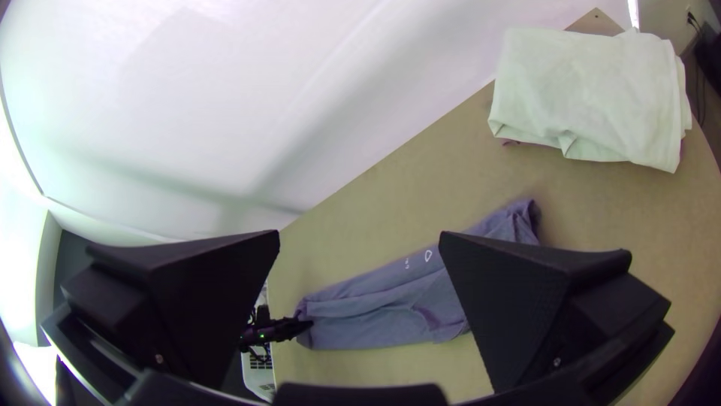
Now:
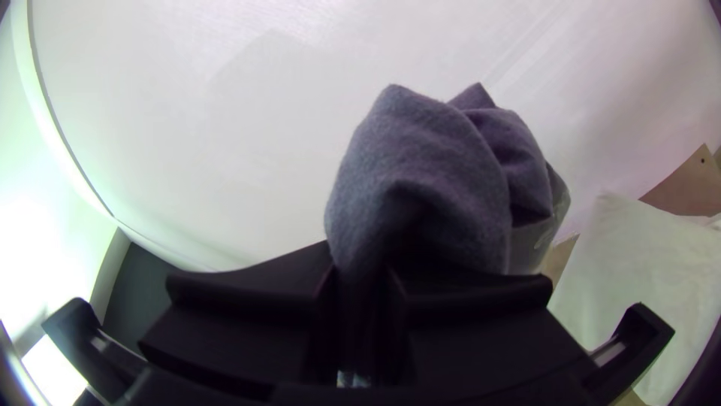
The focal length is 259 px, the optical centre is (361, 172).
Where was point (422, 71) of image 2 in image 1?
out of view
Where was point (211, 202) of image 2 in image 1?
[149, 109]
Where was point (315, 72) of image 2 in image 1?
out of view
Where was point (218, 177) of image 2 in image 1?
[164, 67]
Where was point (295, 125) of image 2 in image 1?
out of view
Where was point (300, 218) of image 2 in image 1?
[239, 106]
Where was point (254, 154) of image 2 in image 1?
[208, 26]
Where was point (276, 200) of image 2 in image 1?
[217, 84]
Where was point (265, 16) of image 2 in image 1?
out of view
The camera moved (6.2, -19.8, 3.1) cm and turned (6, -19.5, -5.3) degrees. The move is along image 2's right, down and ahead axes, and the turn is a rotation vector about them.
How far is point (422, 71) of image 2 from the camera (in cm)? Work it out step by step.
Same point in image 1: out of view, so can't triangulate
Estimated depth ≈ 25.0 cm
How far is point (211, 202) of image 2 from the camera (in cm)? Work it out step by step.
Same point in image 1: (149, 109)
Lens distortion: too large to triangulate
Estimated depth ≈ 54.0 cm
